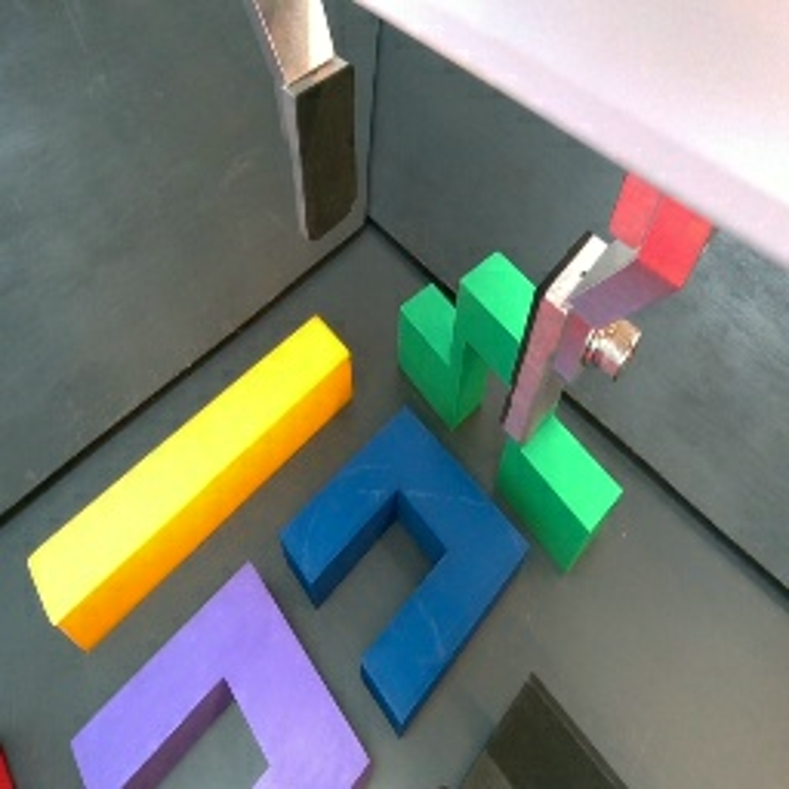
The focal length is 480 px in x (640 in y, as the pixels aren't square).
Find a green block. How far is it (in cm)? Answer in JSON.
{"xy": [556, 485], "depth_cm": 26.8}
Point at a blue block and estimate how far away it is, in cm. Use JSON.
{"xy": [405, 476], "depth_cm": 28.7}
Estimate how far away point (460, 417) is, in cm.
33.6
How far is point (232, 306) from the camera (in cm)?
37.2
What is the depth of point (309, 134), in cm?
16.5
